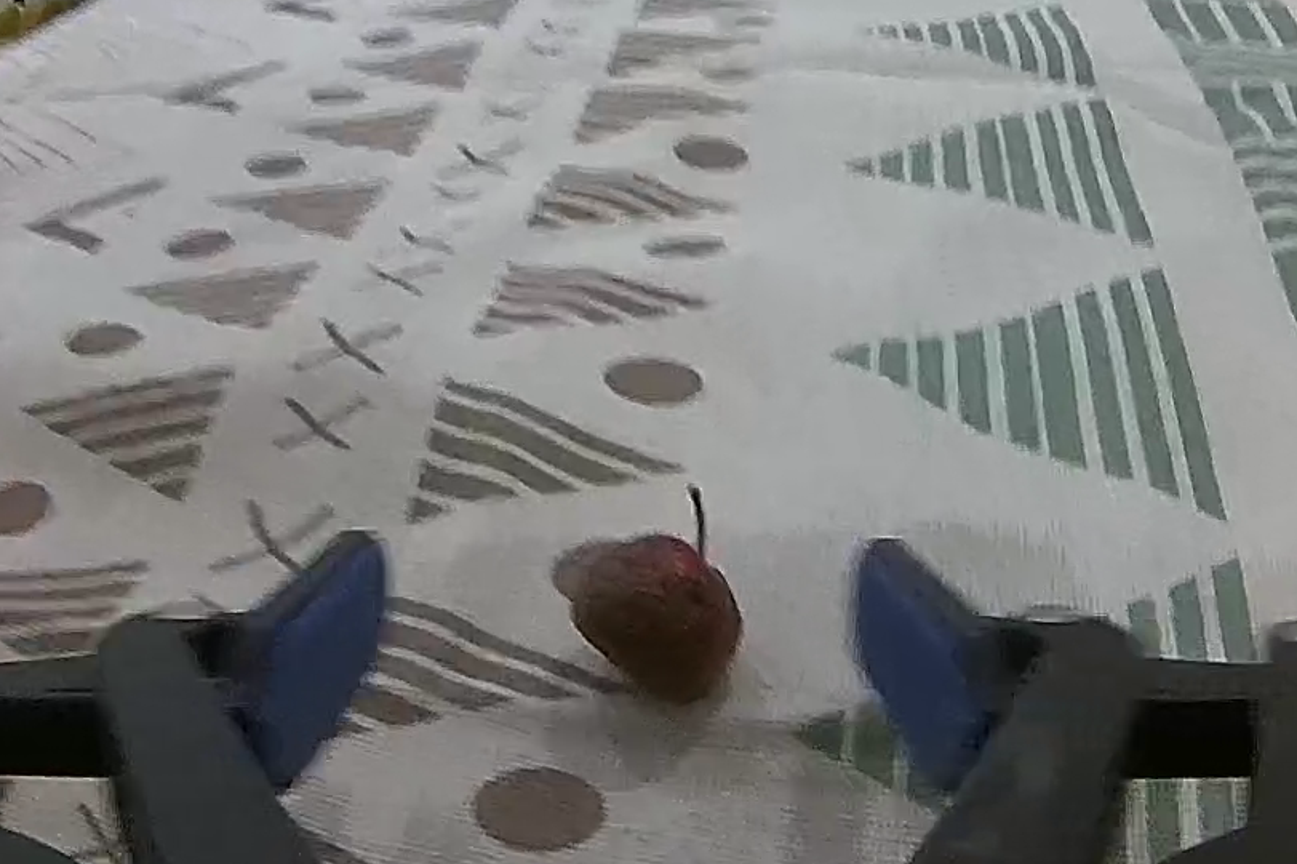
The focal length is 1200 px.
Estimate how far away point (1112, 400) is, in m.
0.215
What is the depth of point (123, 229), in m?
0.311
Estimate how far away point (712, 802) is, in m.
0.157
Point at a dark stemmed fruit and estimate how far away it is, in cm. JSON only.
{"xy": [656, 612], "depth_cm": 16.8}
